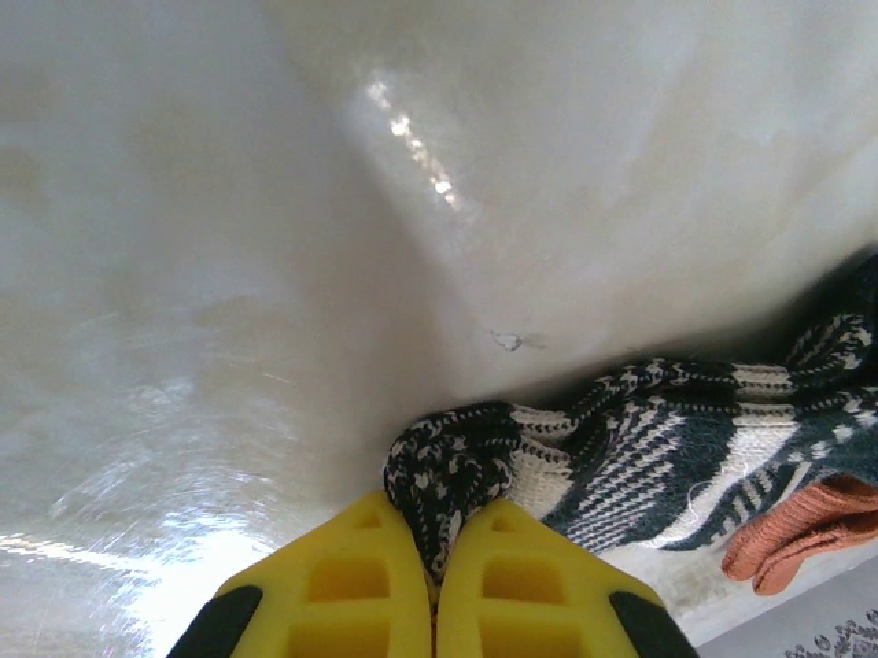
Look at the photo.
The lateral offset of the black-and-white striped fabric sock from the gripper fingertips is 4 cm to the right.
